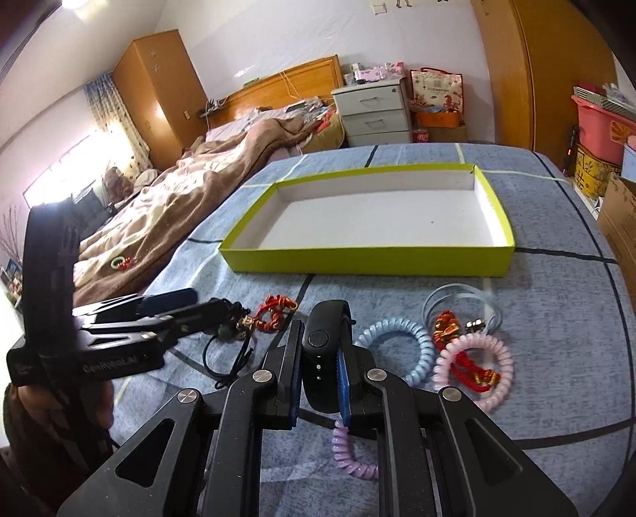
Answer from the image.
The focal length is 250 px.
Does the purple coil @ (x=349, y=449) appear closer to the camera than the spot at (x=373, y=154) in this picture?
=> Yes.
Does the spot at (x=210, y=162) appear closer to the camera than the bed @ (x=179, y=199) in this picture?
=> No.
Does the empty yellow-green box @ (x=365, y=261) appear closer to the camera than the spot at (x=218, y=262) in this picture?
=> Yes.
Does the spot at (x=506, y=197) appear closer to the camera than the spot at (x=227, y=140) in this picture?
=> Yes.
